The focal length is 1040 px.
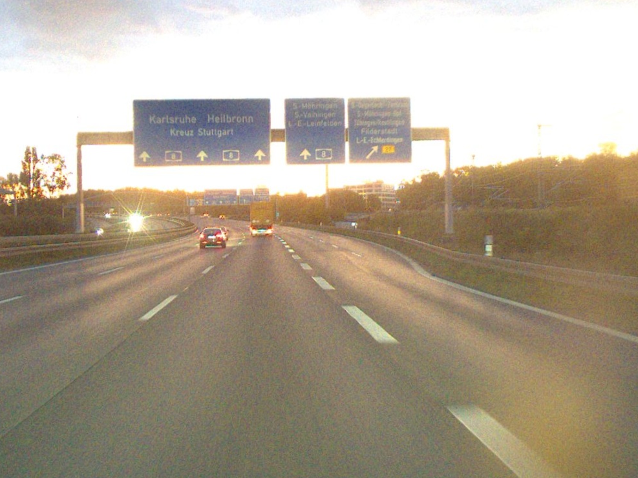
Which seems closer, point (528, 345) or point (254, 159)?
point (528, 345)

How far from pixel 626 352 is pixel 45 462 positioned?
28.9 ft

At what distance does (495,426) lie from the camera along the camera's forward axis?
8355 millimetres

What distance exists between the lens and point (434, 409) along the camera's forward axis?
9047 mm

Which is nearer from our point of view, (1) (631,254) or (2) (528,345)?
(2) (528,345)

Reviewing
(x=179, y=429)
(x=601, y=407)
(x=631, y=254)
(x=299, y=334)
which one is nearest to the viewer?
(x=179, y=429)

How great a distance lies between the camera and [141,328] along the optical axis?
1641cm

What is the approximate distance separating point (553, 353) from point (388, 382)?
11.1 feet

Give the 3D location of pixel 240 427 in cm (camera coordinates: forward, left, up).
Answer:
(836, 63, -144)

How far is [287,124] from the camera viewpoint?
6846 cm

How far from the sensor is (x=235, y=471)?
678cm

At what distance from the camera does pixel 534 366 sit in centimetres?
1204

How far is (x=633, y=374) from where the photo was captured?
11.3 metres

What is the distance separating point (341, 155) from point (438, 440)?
201ft

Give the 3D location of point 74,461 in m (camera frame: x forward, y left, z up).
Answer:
(6.99, 1.65, -1.43)

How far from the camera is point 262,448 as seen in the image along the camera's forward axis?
7.47 meters

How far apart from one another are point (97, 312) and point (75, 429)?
11.6 metres

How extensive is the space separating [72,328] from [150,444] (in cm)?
924

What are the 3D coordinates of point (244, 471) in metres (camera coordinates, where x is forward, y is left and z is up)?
(6.73, 0.48, -1.43)

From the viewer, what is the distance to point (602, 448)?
754 cm

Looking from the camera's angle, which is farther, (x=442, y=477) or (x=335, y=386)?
(x=335, y=386)

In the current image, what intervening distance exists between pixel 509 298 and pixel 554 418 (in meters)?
14.9

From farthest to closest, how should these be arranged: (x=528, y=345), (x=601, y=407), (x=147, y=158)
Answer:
1. (x=147, y=158)
2. (x=528, y=345)
3. (x=601, y=407)
